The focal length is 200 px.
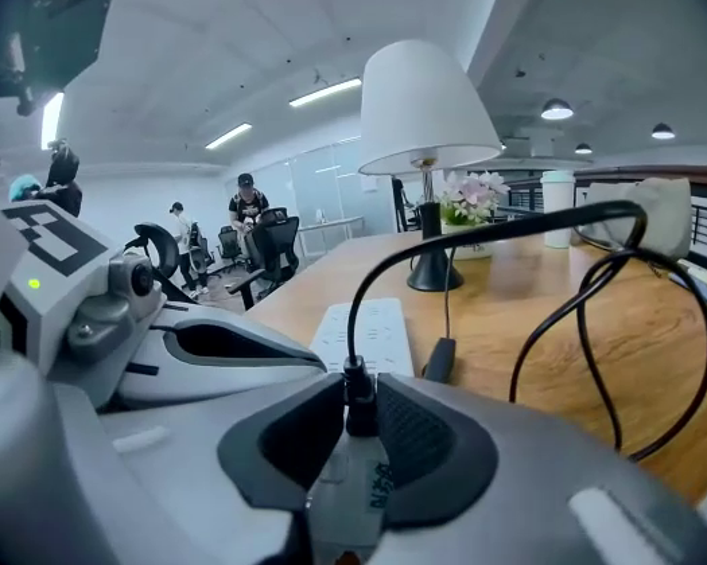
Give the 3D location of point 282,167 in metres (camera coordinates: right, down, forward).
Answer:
(-1.637, -2.593, 4.102)

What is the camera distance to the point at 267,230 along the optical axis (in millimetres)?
1868

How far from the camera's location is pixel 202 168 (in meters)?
3.987

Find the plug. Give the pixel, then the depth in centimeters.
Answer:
[357,410], 10.0 centimeters

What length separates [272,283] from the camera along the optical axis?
2.305 meters

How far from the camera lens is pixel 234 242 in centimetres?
475.7

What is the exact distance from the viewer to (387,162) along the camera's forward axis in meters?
0.300

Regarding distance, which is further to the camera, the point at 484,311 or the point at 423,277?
the point at 423,277

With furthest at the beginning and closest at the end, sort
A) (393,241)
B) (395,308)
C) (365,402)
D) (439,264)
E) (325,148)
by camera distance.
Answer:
(325,148) → (393,241) → (439,264) → (395,308) → (365,402)

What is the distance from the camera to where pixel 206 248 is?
13.820 ft

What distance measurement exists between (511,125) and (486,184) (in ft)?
21.288

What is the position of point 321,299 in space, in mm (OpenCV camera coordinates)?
(-58, 30, 362)

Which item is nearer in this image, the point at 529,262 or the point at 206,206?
the point at 529,262

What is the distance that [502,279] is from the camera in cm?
29.0

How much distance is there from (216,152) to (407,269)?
601.2cm

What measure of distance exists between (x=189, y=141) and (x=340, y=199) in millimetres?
3939

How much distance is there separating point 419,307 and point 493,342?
0.111 m

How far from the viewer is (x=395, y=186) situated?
12.952ft
